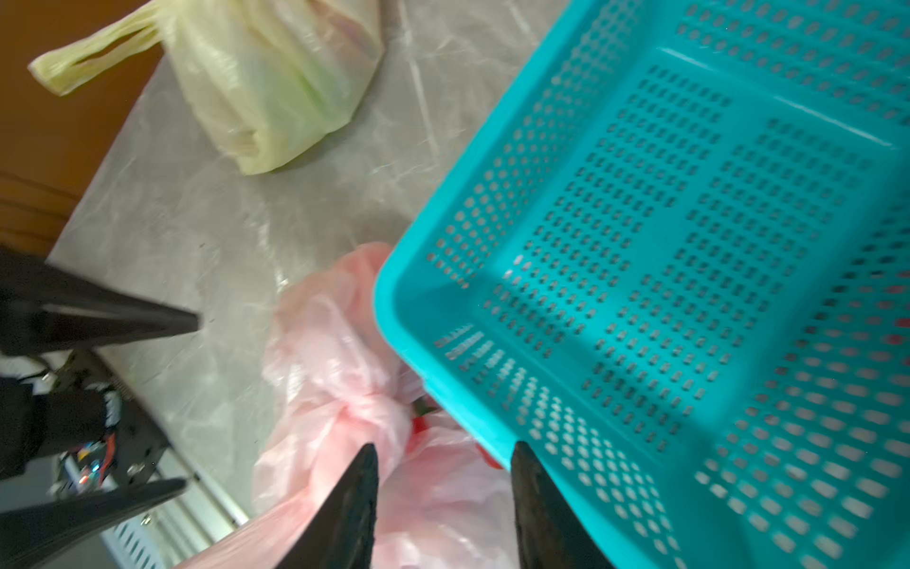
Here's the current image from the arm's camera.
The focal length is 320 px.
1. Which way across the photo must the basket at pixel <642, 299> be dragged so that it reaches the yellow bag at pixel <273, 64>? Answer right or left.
Left.
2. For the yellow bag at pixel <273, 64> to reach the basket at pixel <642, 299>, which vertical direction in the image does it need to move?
Down.
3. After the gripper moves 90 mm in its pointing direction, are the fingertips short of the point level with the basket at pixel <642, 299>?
Yep.
